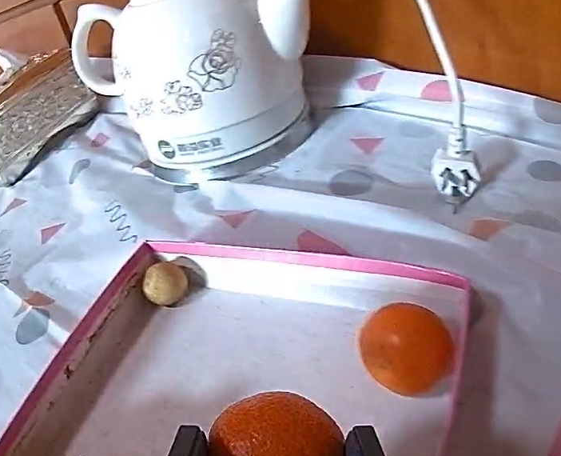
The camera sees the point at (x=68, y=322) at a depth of 0.29 m.
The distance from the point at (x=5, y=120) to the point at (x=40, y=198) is 0.12 m.
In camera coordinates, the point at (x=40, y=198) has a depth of 0.45 m.
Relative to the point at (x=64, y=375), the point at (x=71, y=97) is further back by 0.32 m.
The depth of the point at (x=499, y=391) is 0.20 m.
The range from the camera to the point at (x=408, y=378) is 0.19 m.
